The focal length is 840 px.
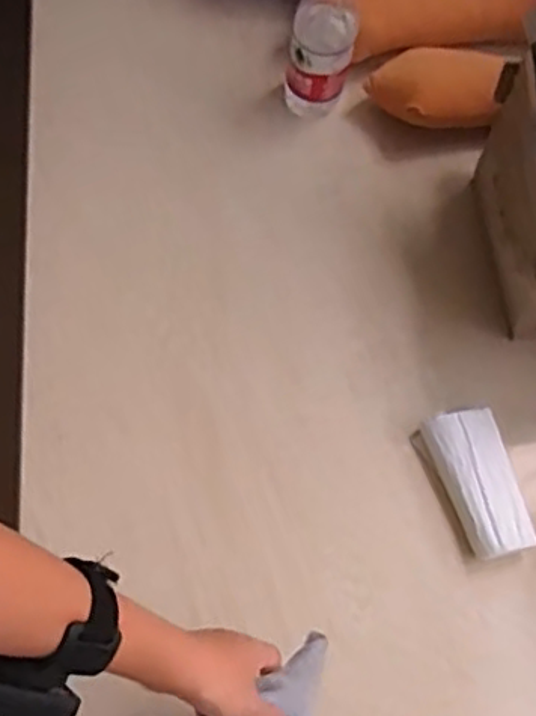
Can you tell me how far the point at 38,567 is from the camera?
38.4 centimetres

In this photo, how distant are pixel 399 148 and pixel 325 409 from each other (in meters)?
0.305

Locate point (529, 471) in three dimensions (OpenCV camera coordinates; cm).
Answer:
(23.4, 10.4, 76.6)

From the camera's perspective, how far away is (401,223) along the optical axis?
87.1 cm

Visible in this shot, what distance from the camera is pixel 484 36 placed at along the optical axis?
932 mm

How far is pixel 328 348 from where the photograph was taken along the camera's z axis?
0.799 meters

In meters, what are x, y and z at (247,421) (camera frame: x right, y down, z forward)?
(-0.019, 0.059, 0.759)

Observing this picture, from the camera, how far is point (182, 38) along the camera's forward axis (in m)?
0.947

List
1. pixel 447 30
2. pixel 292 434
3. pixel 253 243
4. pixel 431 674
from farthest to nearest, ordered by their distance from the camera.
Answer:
pixel 447 30 → pixel 253 243 → pixel 292 434 → pixel 431 674

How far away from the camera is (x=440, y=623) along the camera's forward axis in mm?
702

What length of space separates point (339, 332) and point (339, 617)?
266 mm

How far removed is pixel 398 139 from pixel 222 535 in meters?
0.458

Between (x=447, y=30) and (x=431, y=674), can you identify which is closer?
(x=431, y=674)

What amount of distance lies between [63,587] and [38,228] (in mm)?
487

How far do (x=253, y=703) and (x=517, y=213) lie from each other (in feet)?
1.521

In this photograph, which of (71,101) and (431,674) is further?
(71,101)

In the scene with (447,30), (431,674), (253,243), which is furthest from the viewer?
(447,30)

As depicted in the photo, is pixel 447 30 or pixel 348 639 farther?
pixel 447 30

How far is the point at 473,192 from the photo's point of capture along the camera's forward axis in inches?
34.61

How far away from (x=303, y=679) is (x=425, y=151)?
56.2 cm

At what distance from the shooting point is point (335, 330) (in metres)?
0.810

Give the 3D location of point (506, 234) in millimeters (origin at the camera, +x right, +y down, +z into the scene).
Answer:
(211, -107, 769)

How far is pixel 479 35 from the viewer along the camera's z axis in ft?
3.053
